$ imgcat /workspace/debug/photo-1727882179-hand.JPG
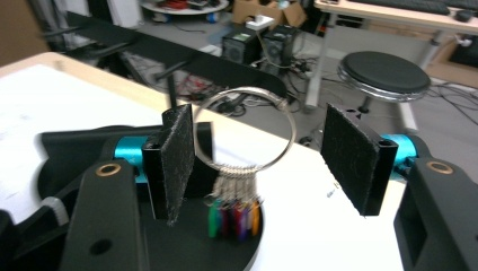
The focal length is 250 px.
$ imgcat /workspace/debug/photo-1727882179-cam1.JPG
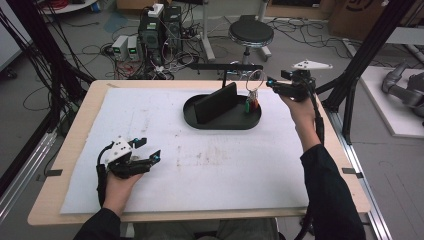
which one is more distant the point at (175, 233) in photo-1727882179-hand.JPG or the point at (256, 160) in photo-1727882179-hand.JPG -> the point at (256, 160) in photo-1727882179-hand.JPG
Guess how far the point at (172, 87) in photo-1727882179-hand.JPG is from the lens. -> about 25.2 cm
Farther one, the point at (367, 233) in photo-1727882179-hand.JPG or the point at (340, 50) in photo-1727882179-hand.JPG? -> the point at (340, 50) in photo-1727882179-hand.JPG
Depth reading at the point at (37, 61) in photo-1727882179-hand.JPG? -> about 58.7 cm
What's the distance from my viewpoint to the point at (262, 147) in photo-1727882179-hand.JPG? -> about 41.2 cm
